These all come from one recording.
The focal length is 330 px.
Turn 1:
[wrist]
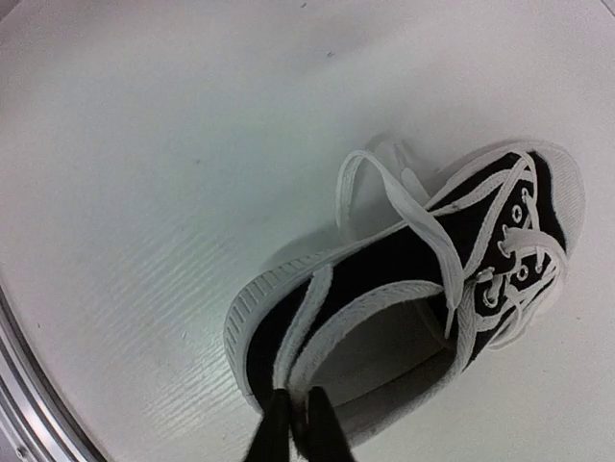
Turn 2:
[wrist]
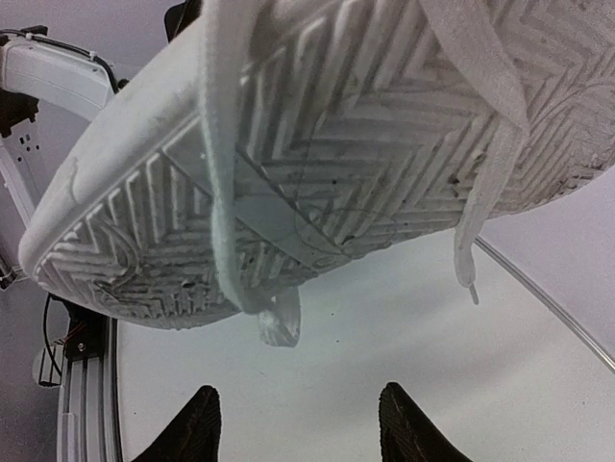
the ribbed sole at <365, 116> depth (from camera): 0.054 m.
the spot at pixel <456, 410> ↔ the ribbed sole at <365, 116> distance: 0.433 m.
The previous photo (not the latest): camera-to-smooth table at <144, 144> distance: 0.211 m.
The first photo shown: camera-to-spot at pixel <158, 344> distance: 0.201 m.
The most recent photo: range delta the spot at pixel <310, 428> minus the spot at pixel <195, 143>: 0.300 m.
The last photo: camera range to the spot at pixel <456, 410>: 0.354 m.
